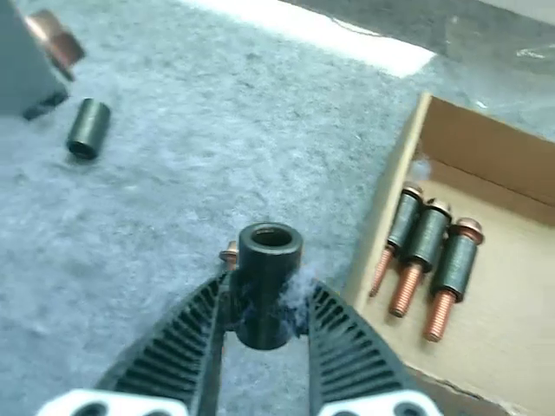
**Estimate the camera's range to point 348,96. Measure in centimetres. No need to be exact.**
Roughly 29 centimetres.

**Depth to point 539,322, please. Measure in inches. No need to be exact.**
Depth: 9 inches.

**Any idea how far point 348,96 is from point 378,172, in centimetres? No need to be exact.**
Around 7 centimetres.

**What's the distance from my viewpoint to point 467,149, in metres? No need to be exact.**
It's about 0.25 metres away.

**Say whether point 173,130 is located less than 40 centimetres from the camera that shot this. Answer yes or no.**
yes

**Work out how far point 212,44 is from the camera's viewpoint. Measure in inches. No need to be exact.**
The depth is 12 inches.

